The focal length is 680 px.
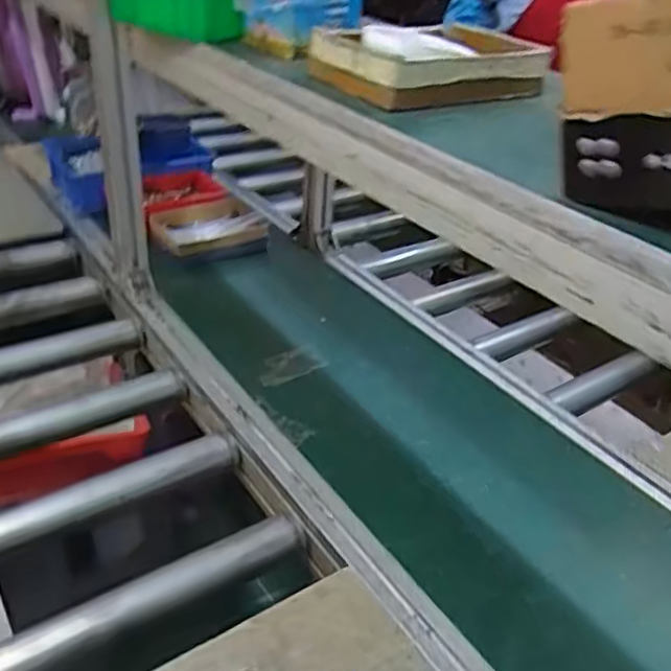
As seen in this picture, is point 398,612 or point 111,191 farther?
point 111,191

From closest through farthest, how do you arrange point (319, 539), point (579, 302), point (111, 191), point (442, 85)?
point (579, 302)
point (442, 85)
point (319, 539)
point (111, 191)

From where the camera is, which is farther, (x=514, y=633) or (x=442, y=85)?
(x=514, y=633)

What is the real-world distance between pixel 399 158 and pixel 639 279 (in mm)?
215

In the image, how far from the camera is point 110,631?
2.067 ft

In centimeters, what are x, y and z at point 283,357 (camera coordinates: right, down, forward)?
(-7.2, 3.1, 94.9)

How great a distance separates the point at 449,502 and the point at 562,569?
0.433 ft

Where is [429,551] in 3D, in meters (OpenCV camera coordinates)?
(0.094, 0.216, 0.685)

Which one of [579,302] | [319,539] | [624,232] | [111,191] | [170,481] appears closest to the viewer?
[624,232]

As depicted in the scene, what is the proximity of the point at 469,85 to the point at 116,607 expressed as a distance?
56.4 centimetres

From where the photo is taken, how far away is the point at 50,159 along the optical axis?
5.148ft

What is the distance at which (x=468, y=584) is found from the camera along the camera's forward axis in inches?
25.91

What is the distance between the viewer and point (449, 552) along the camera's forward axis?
27.10 inches

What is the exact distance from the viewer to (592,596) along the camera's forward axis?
696 millimetres

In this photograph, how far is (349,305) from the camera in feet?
3.64

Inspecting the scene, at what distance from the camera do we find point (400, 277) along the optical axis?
1380mm

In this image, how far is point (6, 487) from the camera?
3.295 feet

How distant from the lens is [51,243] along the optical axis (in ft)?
4.14

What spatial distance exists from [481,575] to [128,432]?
1.990 feet

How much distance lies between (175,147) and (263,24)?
758 millimetres

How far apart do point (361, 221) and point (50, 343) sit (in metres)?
0.72

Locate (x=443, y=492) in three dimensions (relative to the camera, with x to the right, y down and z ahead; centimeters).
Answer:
(11.9, 17.4, 75.6)

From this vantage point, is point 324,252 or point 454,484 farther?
point 324,252
